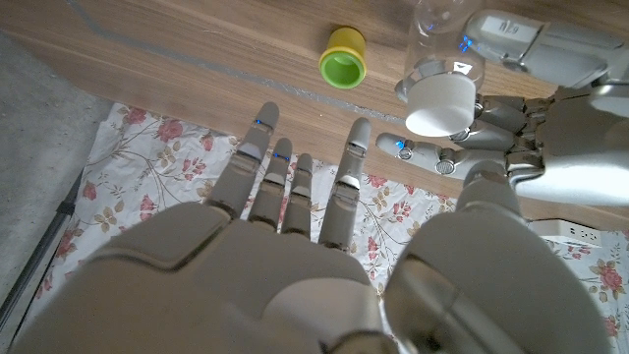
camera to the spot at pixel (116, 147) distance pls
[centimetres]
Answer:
53.9 centimetres
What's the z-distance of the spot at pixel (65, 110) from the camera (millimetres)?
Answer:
516 millimetres
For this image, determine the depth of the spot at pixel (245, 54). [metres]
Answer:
0.307 metres
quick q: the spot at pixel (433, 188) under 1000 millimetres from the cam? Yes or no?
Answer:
Yes
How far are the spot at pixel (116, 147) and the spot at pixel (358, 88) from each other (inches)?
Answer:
23.7 inches
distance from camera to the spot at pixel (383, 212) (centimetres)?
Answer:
61.9 centimetres
